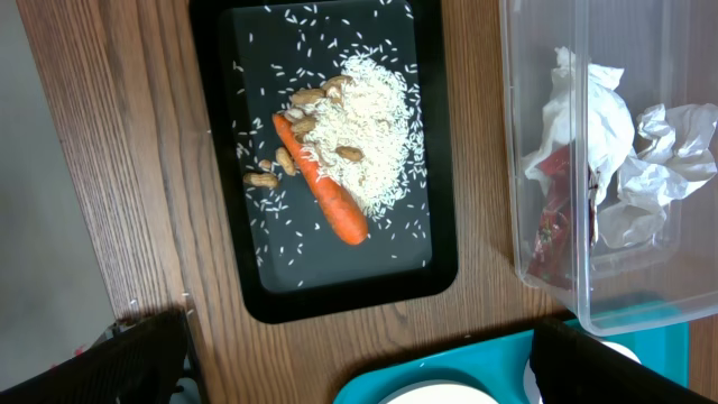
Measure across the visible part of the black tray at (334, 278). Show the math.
Real size ≈ 20.7 cm
Opposite edges: (218, 162), (448, 144)
Apparent size = sqrt((448 - 218)^2 + (162 - 144)^2) = 231 px
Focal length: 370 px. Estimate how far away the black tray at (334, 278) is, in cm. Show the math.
Depth = focal length * real size / apparent size = 370 * 20.7 / 231 = 33.2 cm
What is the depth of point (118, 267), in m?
0.32
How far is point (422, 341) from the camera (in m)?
0.38
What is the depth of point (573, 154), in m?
0.26
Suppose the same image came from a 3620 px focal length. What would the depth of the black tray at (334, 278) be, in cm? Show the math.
Depth = focal length * real size / apparent size = 3620 * 20.7 / 231 = 324.4 cm
